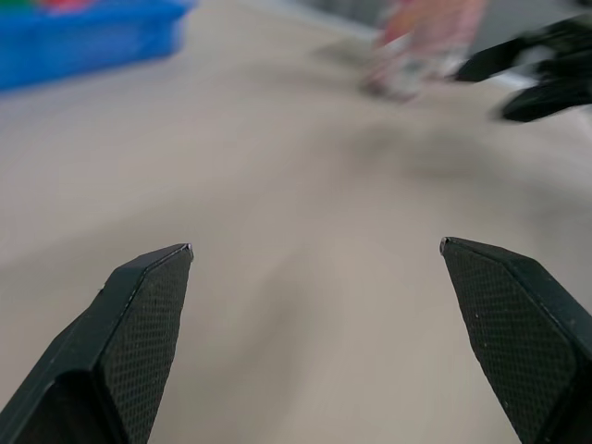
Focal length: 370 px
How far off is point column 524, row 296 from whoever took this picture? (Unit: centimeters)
6.7
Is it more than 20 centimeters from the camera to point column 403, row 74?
Yes.
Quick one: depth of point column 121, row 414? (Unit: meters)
0.060
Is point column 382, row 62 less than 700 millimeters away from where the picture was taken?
Yes.
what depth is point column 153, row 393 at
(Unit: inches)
2.8
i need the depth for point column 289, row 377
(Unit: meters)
0.146
